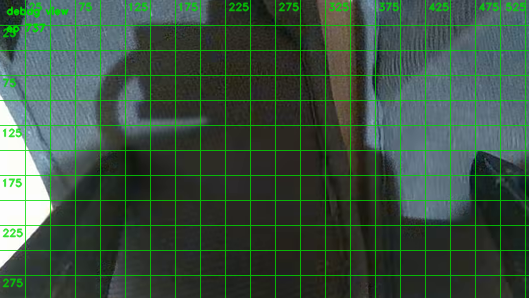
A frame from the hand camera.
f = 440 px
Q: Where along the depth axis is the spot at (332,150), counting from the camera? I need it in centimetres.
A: About 11.2cm
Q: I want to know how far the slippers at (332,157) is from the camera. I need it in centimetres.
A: About 11.2cm
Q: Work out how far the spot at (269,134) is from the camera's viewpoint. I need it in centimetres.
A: About 11.1cm
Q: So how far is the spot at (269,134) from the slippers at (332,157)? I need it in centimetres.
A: About 1.7cm
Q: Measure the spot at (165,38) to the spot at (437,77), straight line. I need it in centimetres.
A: About 7.3cm
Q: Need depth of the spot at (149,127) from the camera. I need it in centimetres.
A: About 12.1cm
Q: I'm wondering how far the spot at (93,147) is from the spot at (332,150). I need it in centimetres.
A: About 6.5cm
